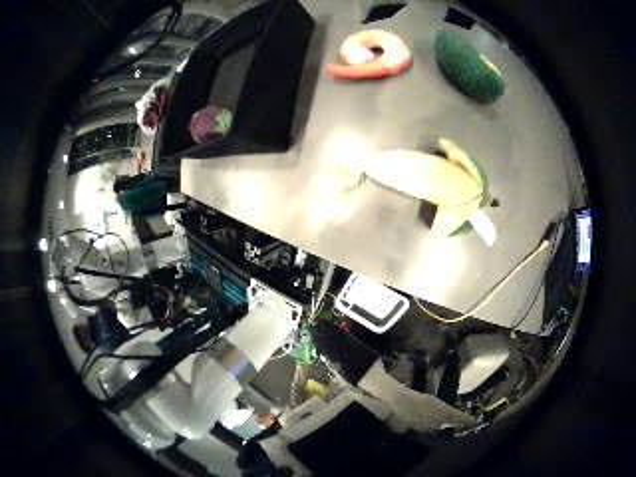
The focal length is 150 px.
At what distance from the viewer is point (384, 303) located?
864 millimetres

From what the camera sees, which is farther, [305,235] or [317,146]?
[305,235]

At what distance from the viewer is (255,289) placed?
1.051ft

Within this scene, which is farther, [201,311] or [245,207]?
[201,311]

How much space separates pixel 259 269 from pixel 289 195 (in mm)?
197

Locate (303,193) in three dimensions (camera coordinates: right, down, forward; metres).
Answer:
(-0.023, -0.079, 0.281)

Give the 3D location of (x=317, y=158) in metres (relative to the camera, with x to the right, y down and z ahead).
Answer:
(0.004, -0.139, 0.252)

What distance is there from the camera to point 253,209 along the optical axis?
344mm

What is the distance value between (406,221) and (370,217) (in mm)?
59

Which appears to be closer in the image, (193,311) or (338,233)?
(338,233)

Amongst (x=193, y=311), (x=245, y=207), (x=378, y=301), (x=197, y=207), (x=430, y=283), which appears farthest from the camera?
(x=197, y=207)

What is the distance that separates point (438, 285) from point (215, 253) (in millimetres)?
526

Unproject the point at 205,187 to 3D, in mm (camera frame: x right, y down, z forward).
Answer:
(-359, -156, 413)

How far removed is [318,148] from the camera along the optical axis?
0.25m

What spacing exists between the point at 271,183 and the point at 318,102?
0.622 ft

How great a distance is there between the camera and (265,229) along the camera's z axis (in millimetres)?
344

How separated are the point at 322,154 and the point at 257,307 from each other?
34.9 centimetres

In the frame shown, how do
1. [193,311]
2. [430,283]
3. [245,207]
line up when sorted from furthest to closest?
[193,311] > [245,207] > [430,283]

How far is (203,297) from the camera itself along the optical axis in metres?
0.59

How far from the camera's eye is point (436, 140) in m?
0.17

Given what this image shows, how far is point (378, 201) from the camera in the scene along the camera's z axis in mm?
231

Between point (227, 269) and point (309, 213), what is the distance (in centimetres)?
26.8

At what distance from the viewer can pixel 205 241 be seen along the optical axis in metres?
0.40
